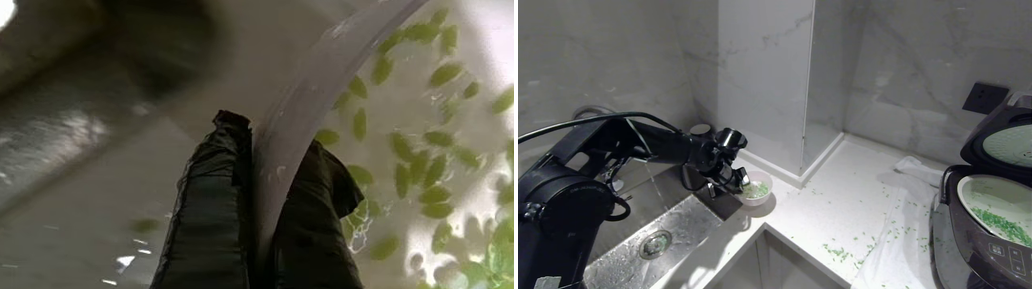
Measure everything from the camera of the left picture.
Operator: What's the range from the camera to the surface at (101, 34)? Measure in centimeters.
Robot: ~21.5 centimeters
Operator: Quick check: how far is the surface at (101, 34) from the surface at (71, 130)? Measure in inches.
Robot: ~1.4 inches
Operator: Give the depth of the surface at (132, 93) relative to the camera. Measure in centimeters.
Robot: ~21.4 centimeters
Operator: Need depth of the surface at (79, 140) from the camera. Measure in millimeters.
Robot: ~208 millimeters
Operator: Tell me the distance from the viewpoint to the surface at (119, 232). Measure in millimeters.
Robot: ~221 millimeters
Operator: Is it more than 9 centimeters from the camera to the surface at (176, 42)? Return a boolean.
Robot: True
